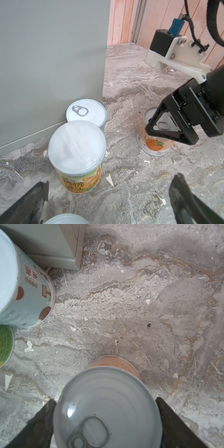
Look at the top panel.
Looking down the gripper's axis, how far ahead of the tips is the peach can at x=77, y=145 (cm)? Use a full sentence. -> Depth-wise, along the approach, the peach can at x=77, y=145 lies in front of the fingers by 6.8cm.
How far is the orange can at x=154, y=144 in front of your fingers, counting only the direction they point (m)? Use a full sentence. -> The gripper's remaining advance to be level with the orange can at x=154, y=144 is 0.128m.
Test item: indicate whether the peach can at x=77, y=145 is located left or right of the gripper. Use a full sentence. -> Relative to the gripper, the peach can at x=77, y=145 is on the left.
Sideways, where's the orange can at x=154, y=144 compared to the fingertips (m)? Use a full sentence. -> The lateral shift required before the jaws line up with the orange can at x=154, y=144 is 0.093m right.
